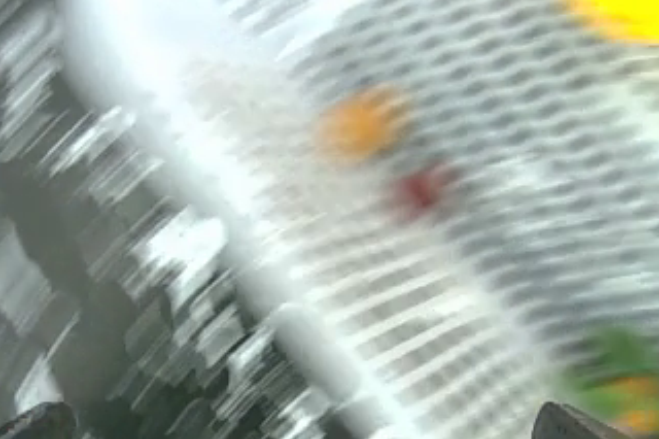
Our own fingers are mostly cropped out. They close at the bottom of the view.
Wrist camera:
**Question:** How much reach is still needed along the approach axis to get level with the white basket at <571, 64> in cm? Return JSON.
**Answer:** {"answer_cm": 20.8}

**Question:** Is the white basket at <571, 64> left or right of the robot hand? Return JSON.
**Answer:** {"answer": "right"}

